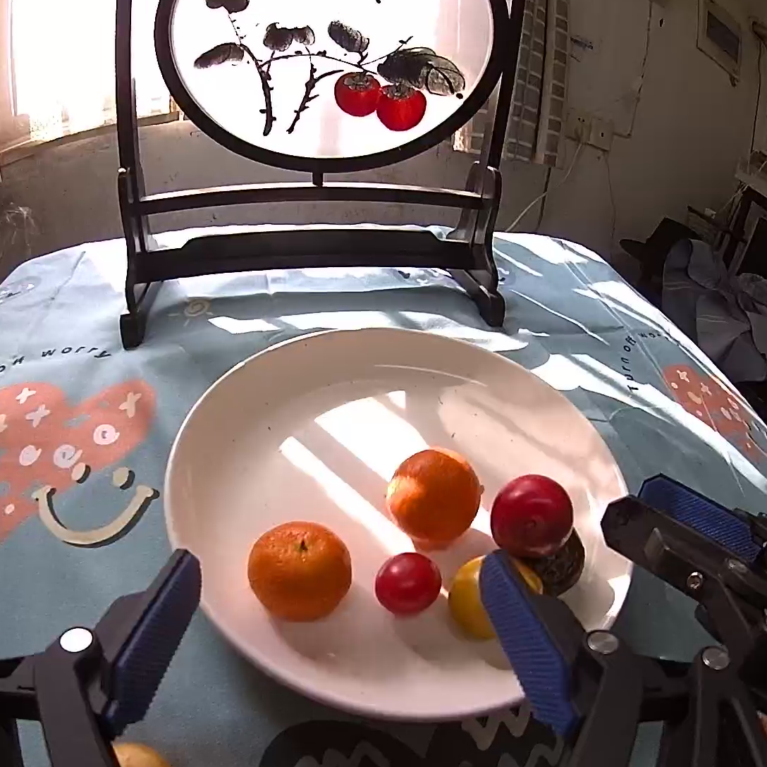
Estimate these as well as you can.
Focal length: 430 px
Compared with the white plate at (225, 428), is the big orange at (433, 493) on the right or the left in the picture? right
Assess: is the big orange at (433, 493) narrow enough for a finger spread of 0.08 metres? yep
